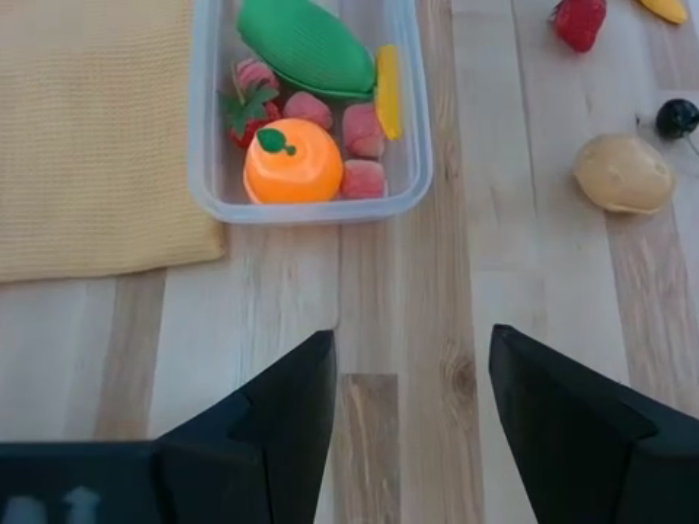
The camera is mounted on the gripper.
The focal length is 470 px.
Q1. Does point x=517, y=102 fall at a range of less than 74 centimetres from the camera? Answer in JSON.
A1. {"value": true}

Q2. Does point x=398, y=63 fall at a range of less than 37 centimetres from the camera? Answer in JSON.
A2. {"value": true}

Q3. Does point x=45, y=384 fall at a range of less than 50 centimetres from the camera? Answer in JSON.
A3. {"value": true}

